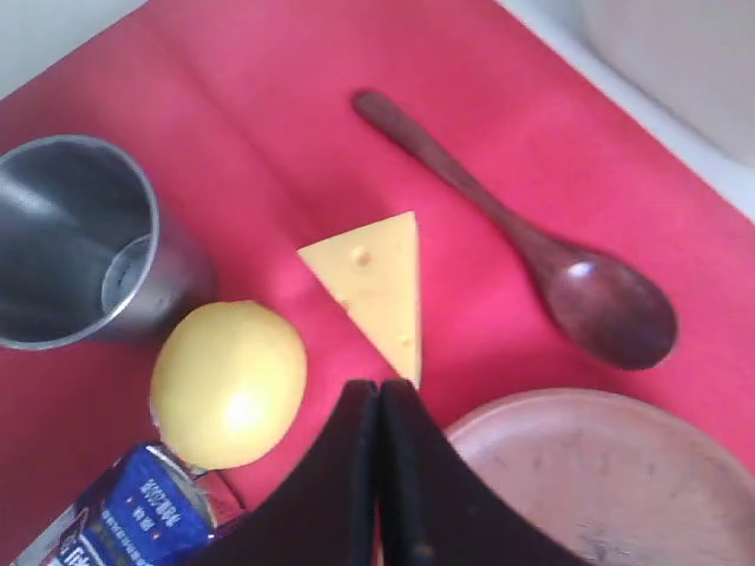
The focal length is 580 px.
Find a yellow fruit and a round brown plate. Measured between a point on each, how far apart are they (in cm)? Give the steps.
Yellow fruit: at (229, 377), depth ≈ 20.8 cm
Round brown plate: at (615, 476), depth ≈ 22.1 cm
Gap across the image ≈ 14.8 cm
Depth gap = 22.1 - 20.8 = 1.3 cm
Total distance = √(gap across the image² + depth gap²) = √(14.8² + 1.3²) = 14.9 cm
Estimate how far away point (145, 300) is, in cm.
20.4
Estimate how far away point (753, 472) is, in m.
0.224
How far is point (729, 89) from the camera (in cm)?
22.9
